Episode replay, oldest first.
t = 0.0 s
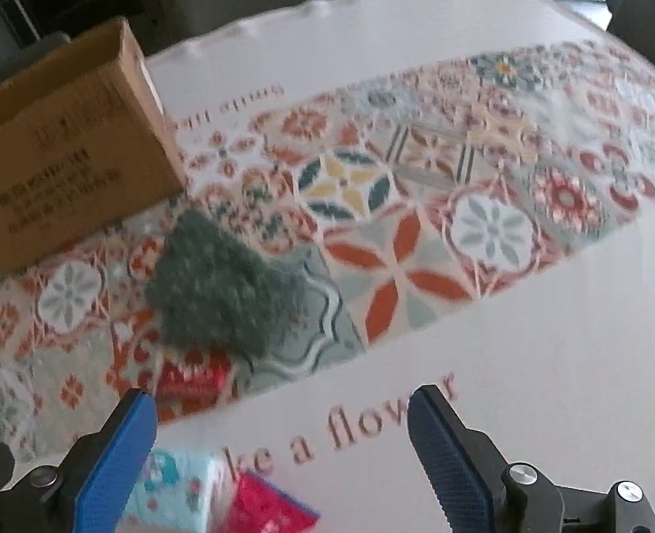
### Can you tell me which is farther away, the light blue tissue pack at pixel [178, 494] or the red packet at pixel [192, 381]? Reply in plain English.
Between the light blue tissue pack at pixel [178, 494] and the red packet at pixel [192, 381], the more distant from the lens is the red packet.

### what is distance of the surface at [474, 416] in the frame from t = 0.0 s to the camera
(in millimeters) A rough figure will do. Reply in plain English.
The estimated depth of the surface at [474, 416] in the frame from t = 0.0 s from the camera is 239 mm.

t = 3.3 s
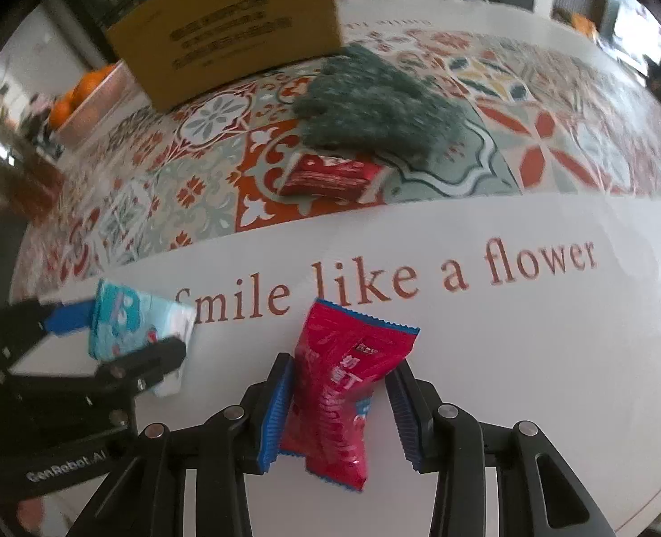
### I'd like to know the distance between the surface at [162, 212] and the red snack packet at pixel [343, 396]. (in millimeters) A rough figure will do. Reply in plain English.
The surface at [162, 212] and the red snack packet at pixel [343, 396] are 195 mm apart.

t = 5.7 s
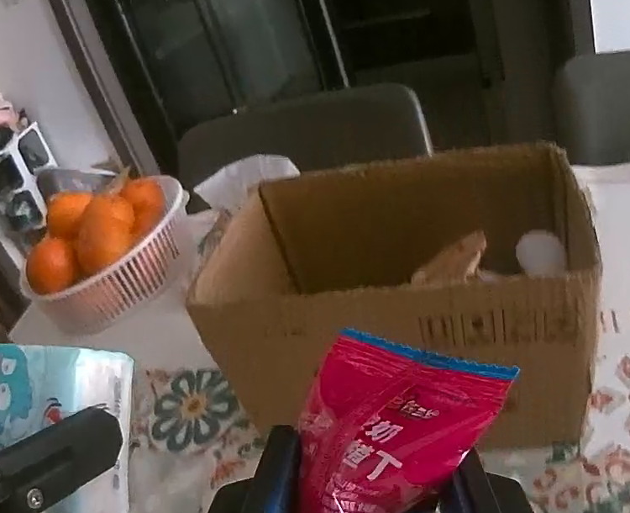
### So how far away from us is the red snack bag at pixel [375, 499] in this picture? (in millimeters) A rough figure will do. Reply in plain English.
In camera coordinates, the red snack bag at pixel [375, 499] has a depth of 95 mm.

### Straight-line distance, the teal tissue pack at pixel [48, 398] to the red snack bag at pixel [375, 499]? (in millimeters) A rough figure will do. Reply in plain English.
The vector from the teal tissue pack at pixel [48, 398] to the red snack bag at pixel [375, 499] has a length of 97 mm.

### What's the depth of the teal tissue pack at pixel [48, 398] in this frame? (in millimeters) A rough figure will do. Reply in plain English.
From the lens, the teal tissue pack at pixel [48, 398] is about 132 mm away.

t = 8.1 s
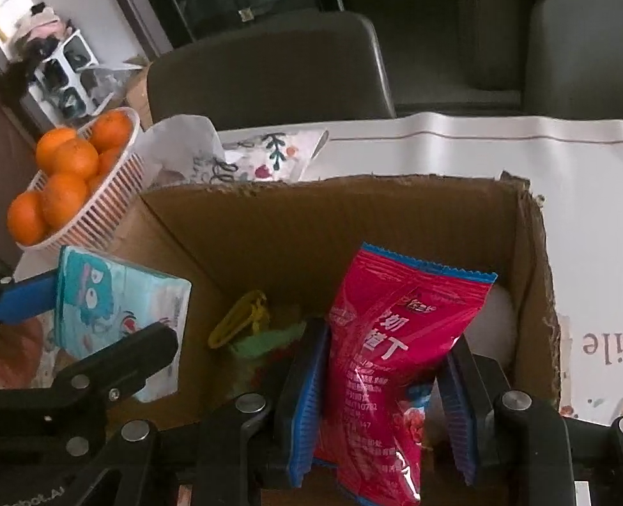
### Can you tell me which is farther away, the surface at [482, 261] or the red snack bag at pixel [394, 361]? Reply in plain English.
Of the surface at [482, 261] and the red snack bag at pixel [394, 361], the more distant from the viewpoint is the surface at [482, 261].

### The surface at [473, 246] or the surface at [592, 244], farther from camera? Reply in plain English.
In terms of distance to the camera, between the surface at [473, 246] and the surface at [592, 244] the larger belongs to the surface at [592, 244].

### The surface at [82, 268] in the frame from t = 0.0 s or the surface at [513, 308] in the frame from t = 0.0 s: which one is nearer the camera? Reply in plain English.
Of the two, the surface at [82, 268] in the frame from t = 0.0 s and the surface at [513, 308] in the frame from t = 0.0 s, the one nearest the camera is the surface at [513, 308] in the frame from t = 0.0 s.

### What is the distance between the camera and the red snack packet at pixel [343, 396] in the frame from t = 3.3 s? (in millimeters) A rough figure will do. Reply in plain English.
The red snack packet at pixel [343, 396] in the frame from t = 3.3 s is at a depth of 92 mm.

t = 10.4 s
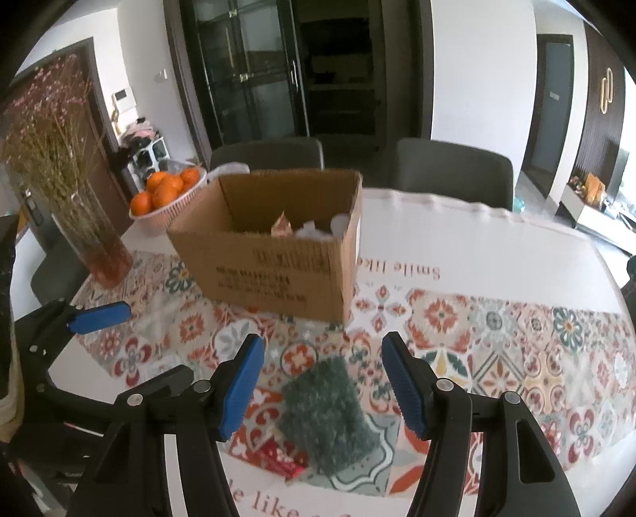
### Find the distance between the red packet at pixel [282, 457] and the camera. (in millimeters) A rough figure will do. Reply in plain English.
Judging by eye, the red packet at pixel [282, 457] is 202 mm from the camera.

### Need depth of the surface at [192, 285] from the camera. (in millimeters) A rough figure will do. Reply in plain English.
The range from the camera to the surface at [192, 285] is 406 mm.

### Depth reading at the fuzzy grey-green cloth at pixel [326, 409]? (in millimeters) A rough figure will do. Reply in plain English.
Relative to the camera, the fuzzy grey-green cloth at pixel [326, 409] sits at a depth of 231 mm.

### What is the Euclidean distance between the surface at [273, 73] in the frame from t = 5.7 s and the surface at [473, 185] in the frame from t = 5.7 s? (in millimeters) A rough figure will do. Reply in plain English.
Between the surface at [273, 73] in the frame from t = 5.7 s and the surface at [473, 185] in the frame from t = 5.7 s, the distance is 1357 mm.

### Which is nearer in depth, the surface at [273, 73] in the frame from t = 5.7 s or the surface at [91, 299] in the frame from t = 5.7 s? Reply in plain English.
From the camera's viewpoint, the closer of the surface at [273, 73] in the frame from t = 5.7 s and the surface at [91, 299] in the frame from t = 5.7 s is the surface at [91, 299] in the frame from t = 5.7 s.

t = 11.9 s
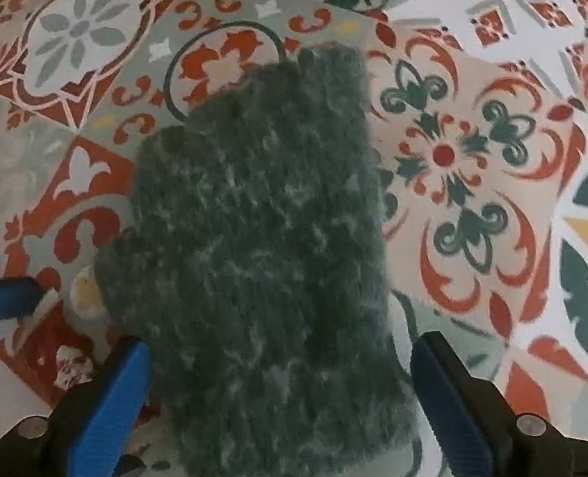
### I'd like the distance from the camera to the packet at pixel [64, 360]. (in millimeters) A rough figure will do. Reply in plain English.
The packet at pixel [64, 360] sits 140 mm from the camera.

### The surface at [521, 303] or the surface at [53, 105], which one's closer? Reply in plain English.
Weighing the surface at [53, 105] against the surface at [521, 303] for camera distance, the nearer is the surface at [521, 303].

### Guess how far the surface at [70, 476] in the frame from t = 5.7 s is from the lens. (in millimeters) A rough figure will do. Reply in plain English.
The surface at [70, 476] in the frame from t = 5.7 s appears at a camera distance of 113 mm.

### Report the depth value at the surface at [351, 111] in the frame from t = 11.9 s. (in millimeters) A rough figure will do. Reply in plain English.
Measured from the camera, the surface at [351, 111] in the frame from t = 11.9 s is 113 mm away.

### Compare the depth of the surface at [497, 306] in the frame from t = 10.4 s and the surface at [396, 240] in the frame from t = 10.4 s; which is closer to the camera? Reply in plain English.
Of the two, the surface at [497, 306] in the frame from t = 10.4 s and the surface at [396, 240] in the frame from t = 10.4 s, the one nearest the camera is the surface at [497, 306] in the frame from t = 10.4 s.

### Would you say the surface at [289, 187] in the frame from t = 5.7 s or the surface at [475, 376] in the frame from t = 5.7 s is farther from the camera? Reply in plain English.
Looking at the surface at [289, 187] in the frame from t = 5.7 s and the surface at [475, 376] in the frame from t = 5.7 s, the one further back is the surface at [289, 187] in the frame from t = 5.7 s.

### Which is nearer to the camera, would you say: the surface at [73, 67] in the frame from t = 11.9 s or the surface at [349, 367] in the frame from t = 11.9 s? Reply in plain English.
Of the surface at [73, 67] in the frame from t = 11.9 s and the surface at [349, 367] in the frame from t = 11.9 s, the lower depth value goes to the surface at [349, 367] in the frame from t = 11.9 s.

